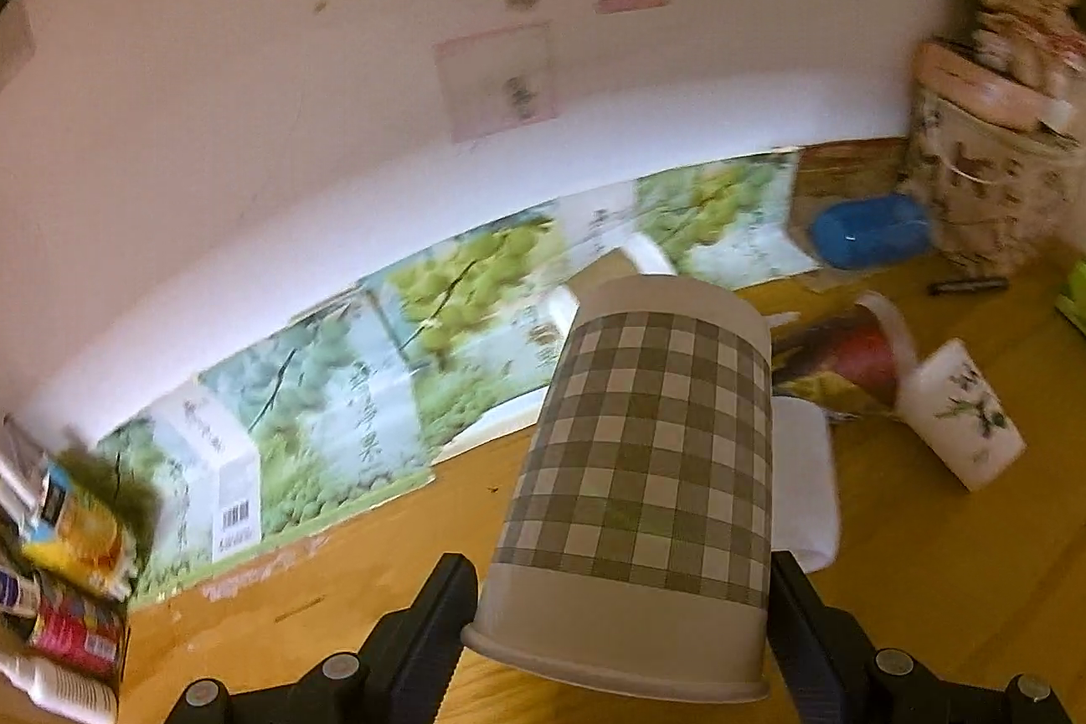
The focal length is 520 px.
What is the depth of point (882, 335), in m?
0.27
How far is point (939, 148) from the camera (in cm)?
35.6
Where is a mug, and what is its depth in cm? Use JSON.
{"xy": [947, 400], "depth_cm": 26.7}
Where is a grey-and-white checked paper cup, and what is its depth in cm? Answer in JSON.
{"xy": [626, 578], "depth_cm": 8.0}
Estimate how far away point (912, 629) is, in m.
0.24
